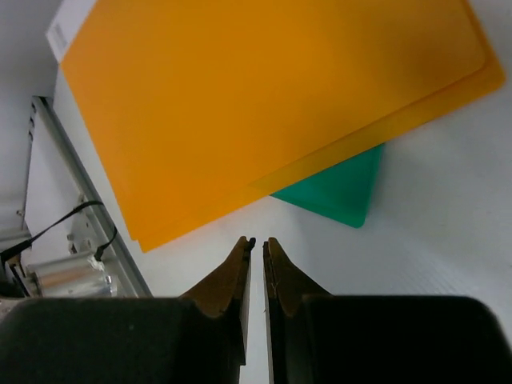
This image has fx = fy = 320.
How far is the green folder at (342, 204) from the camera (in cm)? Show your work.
Physical span: about 3.5 cm
Edges: (327, 169), (353, 227)
Span in pixels = sqrt((353 - 327)^2 + (227 - 169)^2) = 64 px
Distance = focal length * physical span / span in pixels = 320 * 3.5 / 64 = 17.5 cm
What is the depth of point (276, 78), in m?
0.185
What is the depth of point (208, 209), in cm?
24.5
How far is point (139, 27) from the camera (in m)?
0.246
